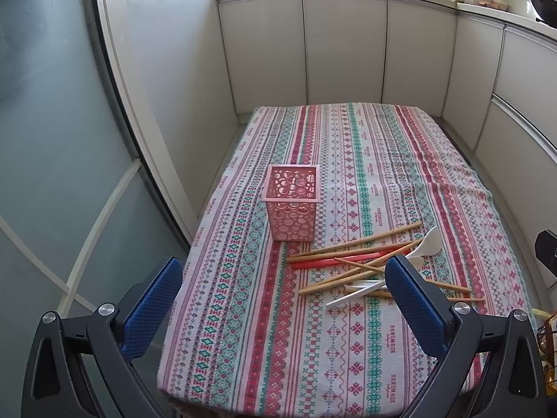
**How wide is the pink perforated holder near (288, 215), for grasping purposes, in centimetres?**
Approx. 6.9 cm

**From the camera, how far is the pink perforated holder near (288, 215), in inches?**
Approx. 13.5 in

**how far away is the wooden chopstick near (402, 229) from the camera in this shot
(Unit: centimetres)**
Approx. 38.2 cm

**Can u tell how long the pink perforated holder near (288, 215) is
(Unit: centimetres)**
Approx. 12.0 cm

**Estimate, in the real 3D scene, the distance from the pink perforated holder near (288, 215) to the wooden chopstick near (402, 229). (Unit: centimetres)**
Approx. 20.5 cm

